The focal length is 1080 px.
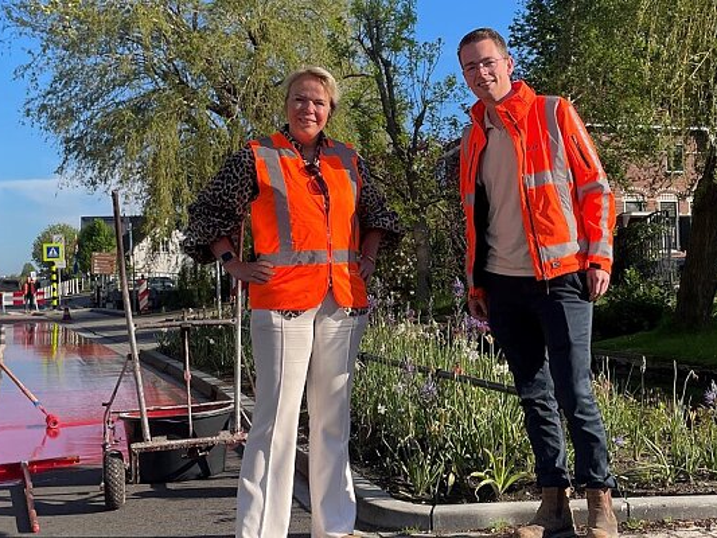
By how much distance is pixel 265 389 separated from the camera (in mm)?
4174

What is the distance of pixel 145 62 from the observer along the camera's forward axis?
19.1 meters

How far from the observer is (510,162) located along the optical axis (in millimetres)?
4157

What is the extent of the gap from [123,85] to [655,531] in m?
16.9

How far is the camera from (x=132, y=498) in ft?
19.3

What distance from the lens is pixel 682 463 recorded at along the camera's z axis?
525 cm

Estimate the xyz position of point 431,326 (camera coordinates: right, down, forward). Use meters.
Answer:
(0.59, 0.46, 8.79)

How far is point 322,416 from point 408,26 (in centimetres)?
1603

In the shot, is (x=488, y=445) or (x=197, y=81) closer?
(x=488, y=445)

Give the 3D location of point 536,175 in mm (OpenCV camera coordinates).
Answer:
(670, -354, 4050)

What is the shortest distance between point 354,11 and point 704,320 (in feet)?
27.0

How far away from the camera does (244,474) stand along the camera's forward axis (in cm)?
414

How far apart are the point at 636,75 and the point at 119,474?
11.2 metres

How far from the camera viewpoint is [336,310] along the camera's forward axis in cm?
428

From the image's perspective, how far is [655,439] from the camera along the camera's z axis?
555 centimetres

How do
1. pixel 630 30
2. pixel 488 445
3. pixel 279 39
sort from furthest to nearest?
pixel 279 39, pixel 630 30, pixel 488 445

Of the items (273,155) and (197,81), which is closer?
(273,155)

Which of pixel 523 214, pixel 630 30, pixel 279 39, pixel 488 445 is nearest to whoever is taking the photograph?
pixel 523 214

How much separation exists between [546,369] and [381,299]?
7.09 metres

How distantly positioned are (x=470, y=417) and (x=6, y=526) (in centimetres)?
229

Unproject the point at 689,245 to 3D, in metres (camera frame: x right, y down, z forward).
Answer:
(5.38, -0.38, 17.20)

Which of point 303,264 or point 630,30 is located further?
point 630,30

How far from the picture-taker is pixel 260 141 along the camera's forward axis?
4291 mm
